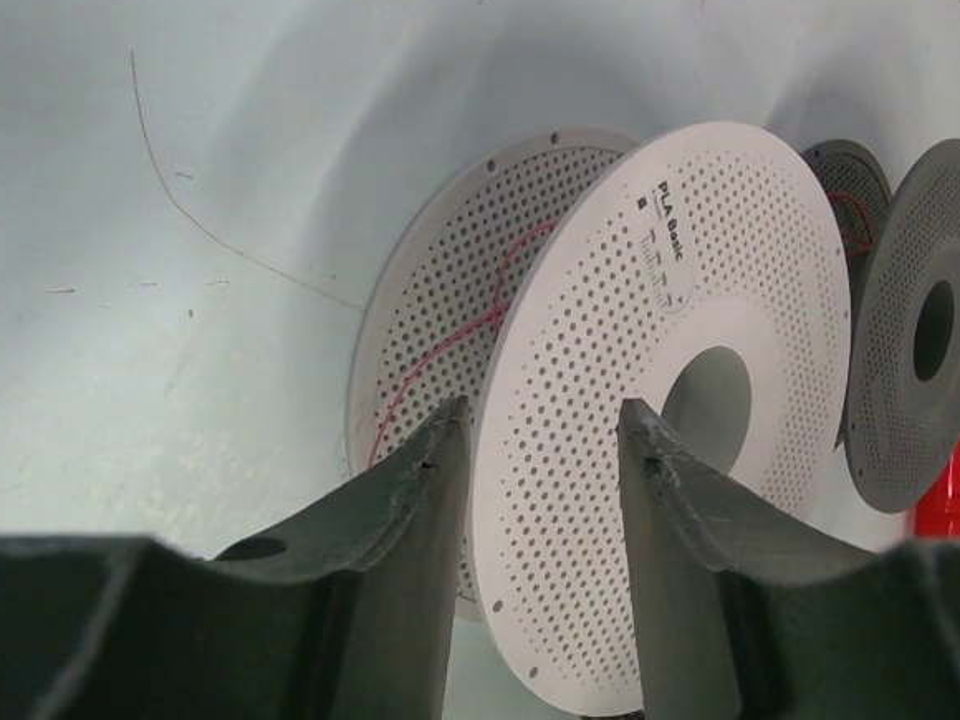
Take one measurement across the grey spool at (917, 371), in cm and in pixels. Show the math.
Actual span ≈ 19.3 cm
Edge pixels: (899, 510), (949, 141)
Span in the image = √((949 - 899)² + (510 - 141)²) = 372 px
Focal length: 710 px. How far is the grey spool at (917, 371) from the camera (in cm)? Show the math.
Distance from the camera = focal length × actual span / span in the image = 710 × 19.3 / 372 = 36.8 cm
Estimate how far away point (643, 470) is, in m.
0.106
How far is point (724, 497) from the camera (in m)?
0.092
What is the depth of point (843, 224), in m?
0.414
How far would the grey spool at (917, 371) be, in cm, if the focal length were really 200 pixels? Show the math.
Distance from the camera = focal length × actual span / span in the image = 200 × 19.3 / 372 = 10.4 cm
